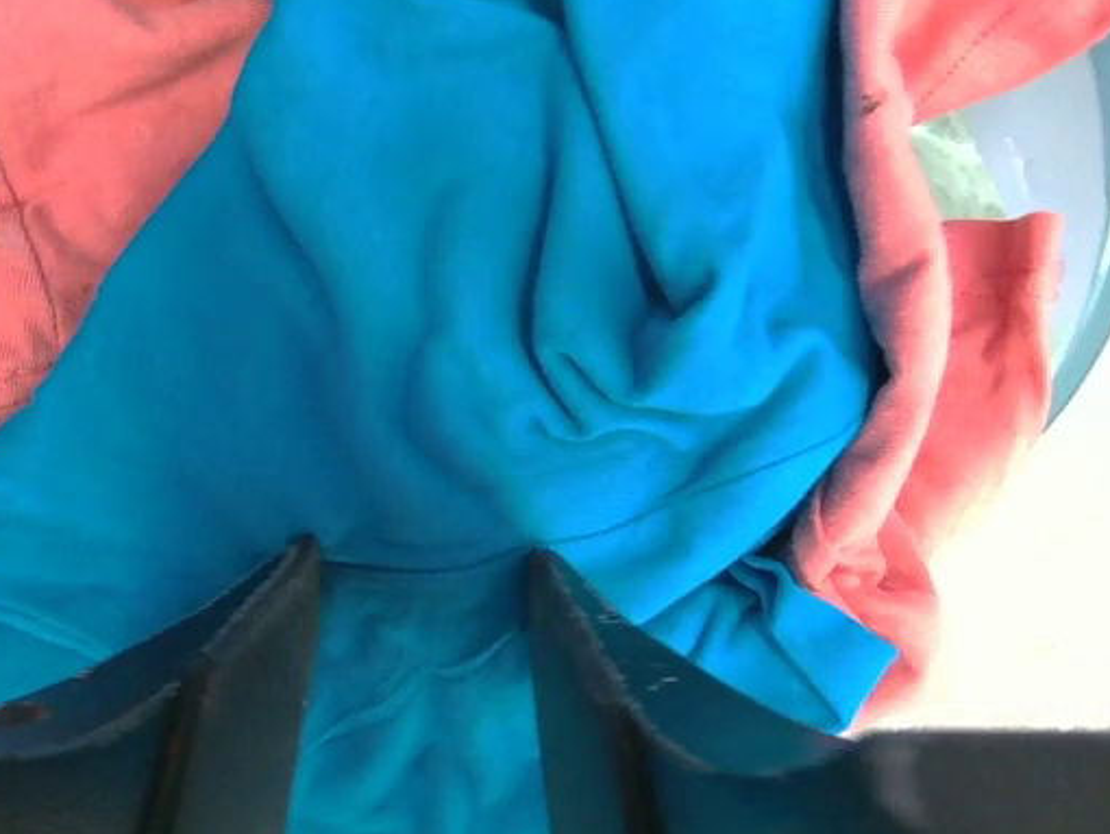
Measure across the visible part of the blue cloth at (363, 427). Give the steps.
Physical span ≈ 15.3 cm
Opposite edges: (5, 427), (858, 427)
Span in the image = 858 - 5 = 853 px
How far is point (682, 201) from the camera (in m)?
0.138
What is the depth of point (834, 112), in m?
0.162
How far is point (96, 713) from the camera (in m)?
0.076
